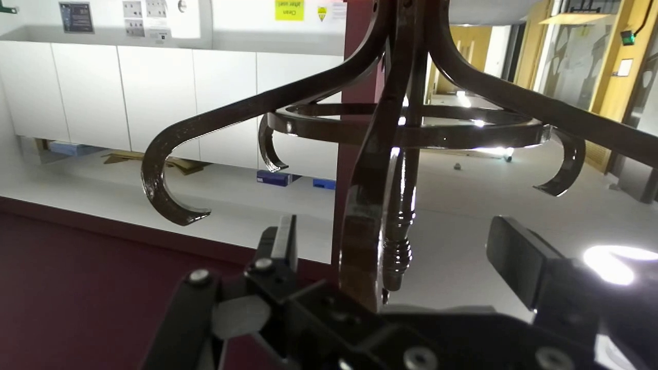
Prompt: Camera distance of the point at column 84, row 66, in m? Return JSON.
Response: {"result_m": 2.53}

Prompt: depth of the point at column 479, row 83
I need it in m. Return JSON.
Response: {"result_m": 0.32}

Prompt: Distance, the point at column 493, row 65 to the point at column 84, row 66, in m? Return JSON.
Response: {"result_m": 10.84}

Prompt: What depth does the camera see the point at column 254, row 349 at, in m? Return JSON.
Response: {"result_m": 1.69}

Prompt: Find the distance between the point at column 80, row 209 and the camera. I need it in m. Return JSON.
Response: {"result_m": 2.58}

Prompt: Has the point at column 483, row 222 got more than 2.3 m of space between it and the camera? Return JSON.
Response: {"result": true}

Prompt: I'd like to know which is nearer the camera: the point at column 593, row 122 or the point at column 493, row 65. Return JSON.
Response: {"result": "point at column 593, row 122"}

